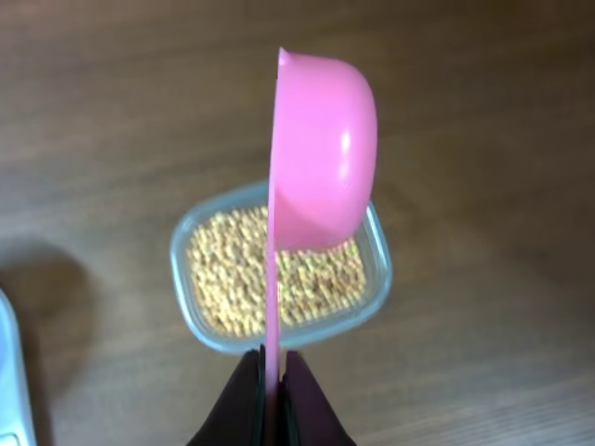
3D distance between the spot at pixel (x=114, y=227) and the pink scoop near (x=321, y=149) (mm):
322
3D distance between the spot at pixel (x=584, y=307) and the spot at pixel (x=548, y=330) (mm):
40
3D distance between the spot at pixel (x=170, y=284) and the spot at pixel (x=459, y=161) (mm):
299
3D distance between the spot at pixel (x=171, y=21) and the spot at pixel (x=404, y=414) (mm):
443
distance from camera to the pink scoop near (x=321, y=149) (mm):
104
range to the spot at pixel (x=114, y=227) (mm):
370
